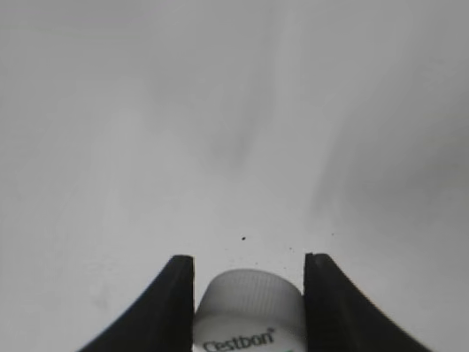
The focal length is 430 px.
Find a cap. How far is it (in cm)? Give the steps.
Position in the image: (250, 323)
Opposite edges: (195, 313), (305, 331)
Apparent span = √((305 − 195)² + (331 − 313)²) = 111 px
Actual span ≈ 2.8 cm
Depth = focal length × actual span ÷ apparent span = 430 × 2.8 ÷ 111 = 10.8 cm
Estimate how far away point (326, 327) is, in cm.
9.4
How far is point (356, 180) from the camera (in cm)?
15.7
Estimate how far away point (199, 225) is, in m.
0.17
